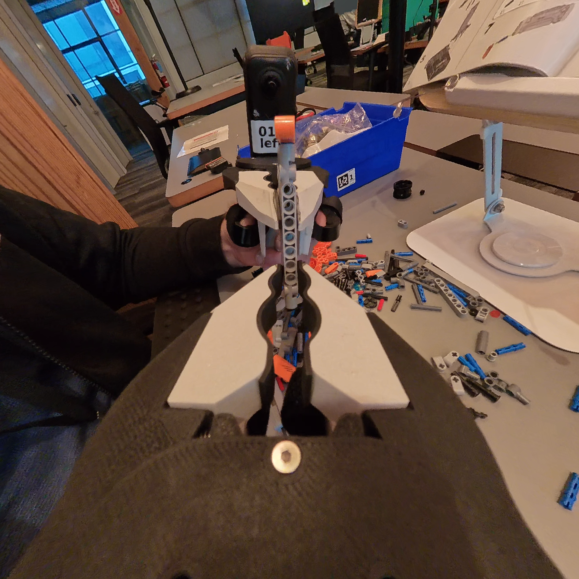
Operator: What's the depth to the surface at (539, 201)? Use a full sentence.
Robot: The distance between the lens and the surface at (539, 201) is 13.4 in.
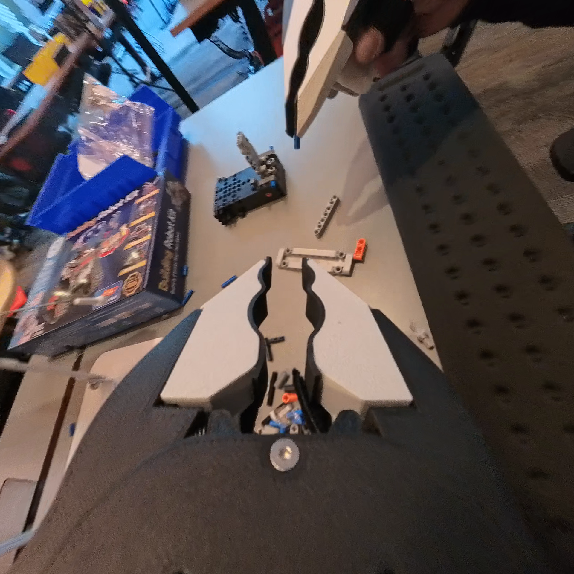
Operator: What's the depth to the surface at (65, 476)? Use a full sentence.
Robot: The distance between the lens and the surface at (65, 476) is 1.9 in.
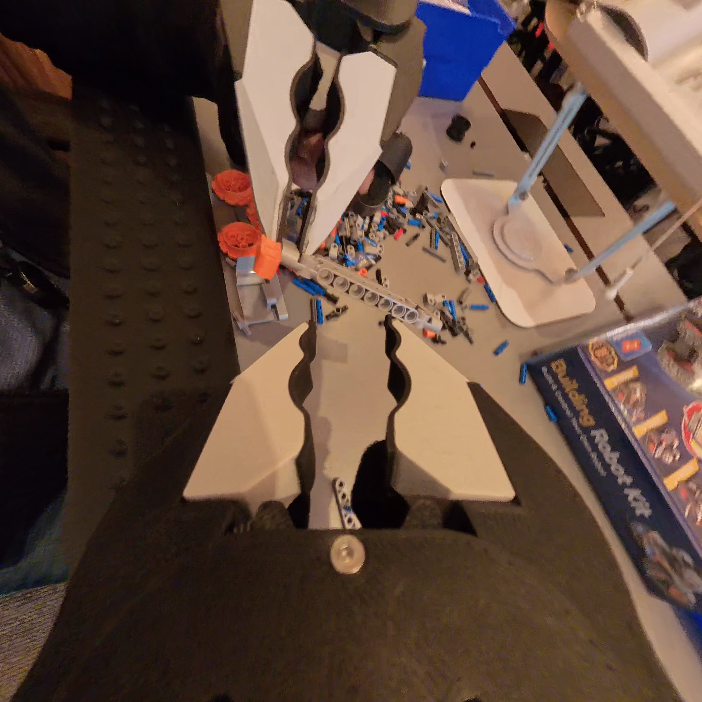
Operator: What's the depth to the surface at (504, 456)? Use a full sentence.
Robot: The distance between the lens and the surface at (504, 456) is 2.8 in.
